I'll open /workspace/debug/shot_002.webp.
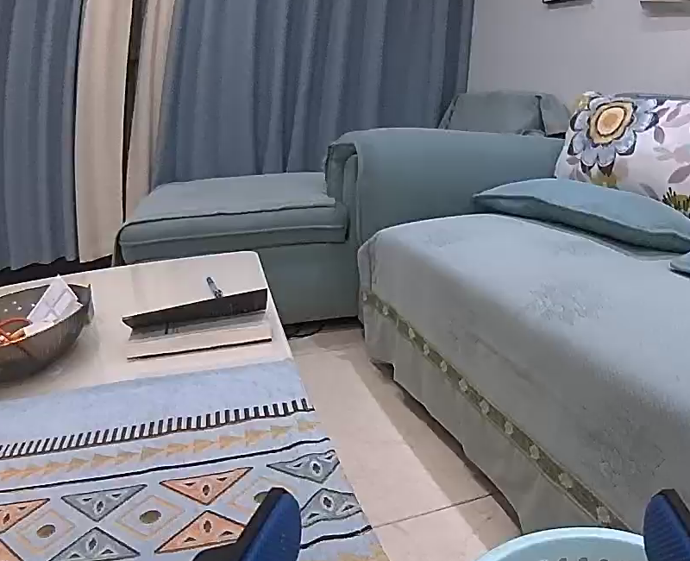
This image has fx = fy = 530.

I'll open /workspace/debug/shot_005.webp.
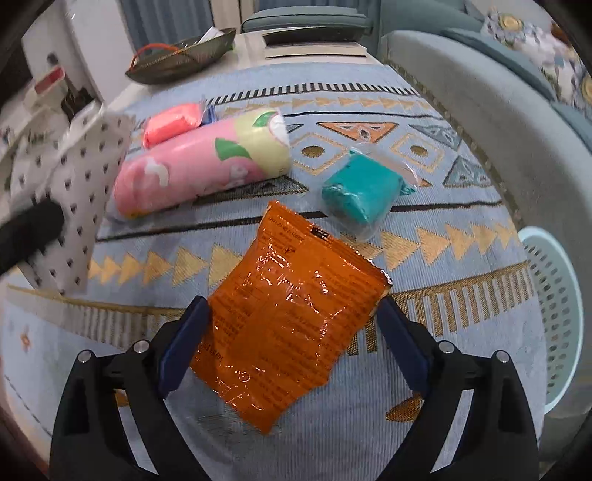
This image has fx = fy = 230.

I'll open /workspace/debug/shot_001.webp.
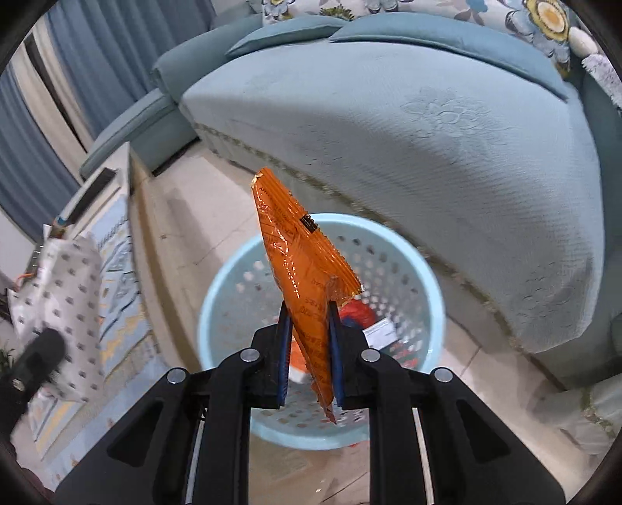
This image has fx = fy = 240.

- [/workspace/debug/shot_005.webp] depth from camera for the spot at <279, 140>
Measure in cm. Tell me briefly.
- About 13 cm from the camera.
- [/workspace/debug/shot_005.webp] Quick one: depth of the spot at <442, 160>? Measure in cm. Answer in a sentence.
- The camera is 17 cm from the spot at <442, 160>.
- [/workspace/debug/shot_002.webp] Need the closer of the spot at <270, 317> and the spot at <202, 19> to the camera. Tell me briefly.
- the spot at <270, 317>
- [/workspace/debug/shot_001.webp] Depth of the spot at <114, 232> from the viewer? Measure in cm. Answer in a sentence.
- That's 32 cm.
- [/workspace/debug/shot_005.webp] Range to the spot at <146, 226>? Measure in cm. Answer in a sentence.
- I'd say 16 cm.
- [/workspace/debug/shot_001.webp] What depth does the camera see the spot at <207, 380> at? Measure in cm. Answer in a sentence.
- It's roughly 7 cm from the lens.
